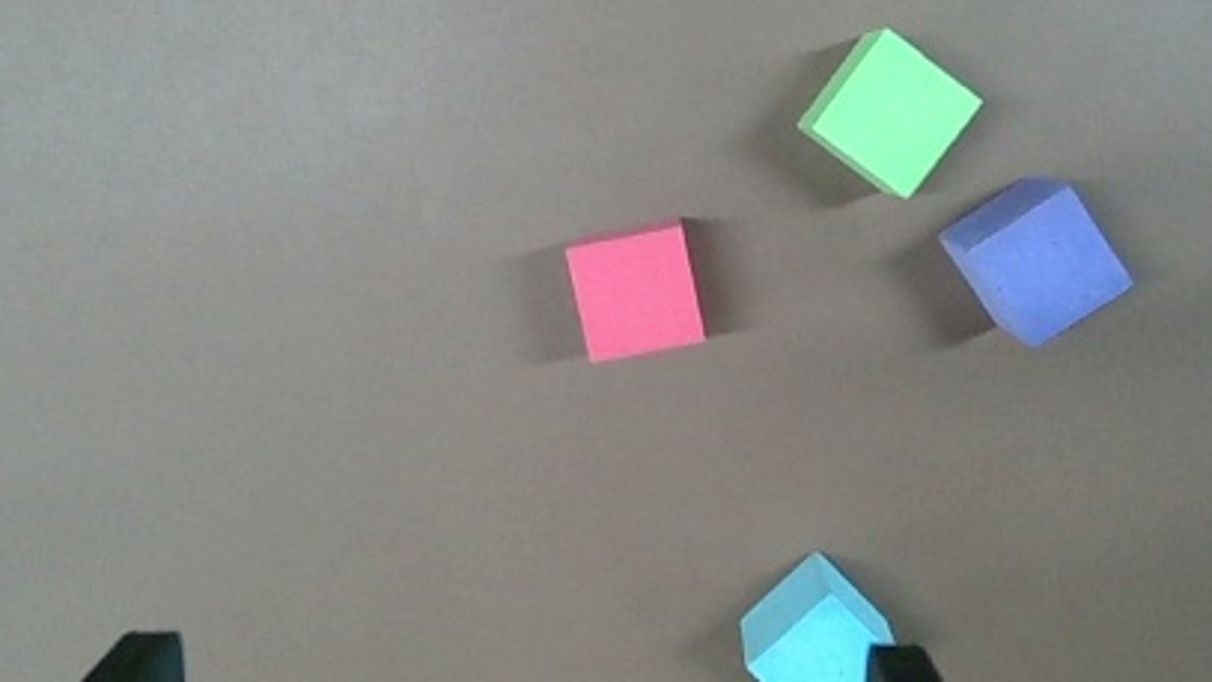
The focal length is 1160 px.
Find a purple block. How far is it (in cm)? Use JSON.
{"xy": [1028, 251], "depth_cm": 57.4}
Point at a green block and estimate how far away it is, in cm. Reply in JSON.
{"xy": [891, 111], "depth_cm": 56.7}
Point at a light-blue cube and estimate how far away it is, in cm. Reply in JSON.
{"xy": [811, 632], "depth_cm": 60.6}
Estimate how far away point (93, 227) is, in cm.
65.6
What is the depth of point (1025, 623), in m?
0.66
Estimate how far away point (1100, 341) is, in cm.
63.9
